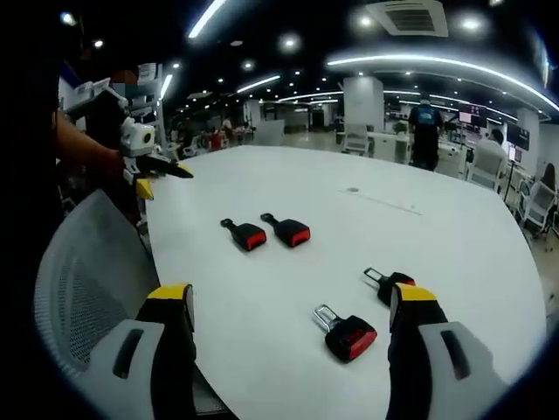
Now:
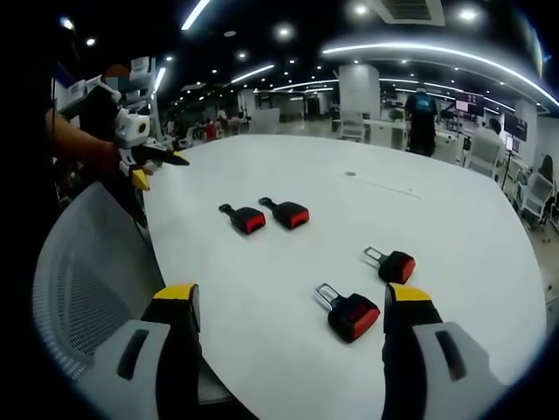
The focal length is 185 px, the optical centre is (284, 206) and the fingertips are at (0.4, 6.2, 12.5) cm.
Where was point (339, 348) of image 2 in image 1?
[335, 368]
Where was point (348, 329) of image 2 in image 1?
[344, 350]
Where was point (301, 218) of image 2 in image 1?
[302, 236]
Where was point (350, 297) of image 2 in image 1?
[348, 318]
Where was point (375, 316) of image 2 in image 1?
[371, 338]
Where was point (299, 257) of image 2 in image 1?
[299, 276]
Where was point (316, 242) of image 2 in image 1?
[316, 261]
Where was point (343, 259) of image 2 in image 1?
[343, 279]
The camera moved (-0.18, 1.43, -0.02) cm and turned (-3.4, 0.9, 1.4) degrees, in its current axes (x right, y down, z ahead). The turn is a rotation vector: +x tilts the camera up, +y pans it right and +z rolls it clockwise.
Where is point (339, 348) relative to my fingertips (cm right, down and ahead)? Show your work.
In image 1: (335, 368)
Lens distortion: too large to triangulate
Depth by eye ≈ 16.3 cm
Right of the camera ≈ 6.4 cm
Down from the camera ≈ 16.6 cm
From the fingertips = (right, down, depth) - fingertips = (6.4, 16.6, 16.3) - (0.4, 6.2, 12.5) = (6.0, 10.4, 3.8) cm
Is that point where the fingertips would close? no
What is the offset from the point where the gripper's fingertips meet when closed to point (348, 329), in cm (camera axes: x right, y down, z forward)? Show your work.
In image 1: (344, 350)
Lens distortion: too large to triangulate
Depth by eye ≈ 16.4 cm
Right of the camera ≈ 7.0 cm
Down from the camera ≈ 13.6 cm
From the fingertips = (right, down, depth) - fingertips = (7.0, 13.6, 16.4) - (0.4, 6.2, 12.5) = (6.6, 7.4, 3.9) cm
Is that point where the fingertips would close? no
